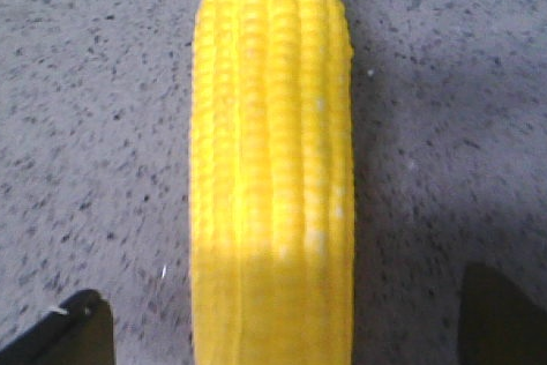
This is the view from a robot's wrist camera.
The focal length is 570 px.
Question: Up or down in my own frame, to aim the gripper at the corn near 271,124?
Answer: Up.

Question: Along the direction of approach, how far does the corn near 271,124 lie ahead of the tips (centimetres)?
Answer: 5.4 centimetres.

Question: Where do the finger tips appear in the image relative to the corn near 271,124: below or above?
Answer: Below.

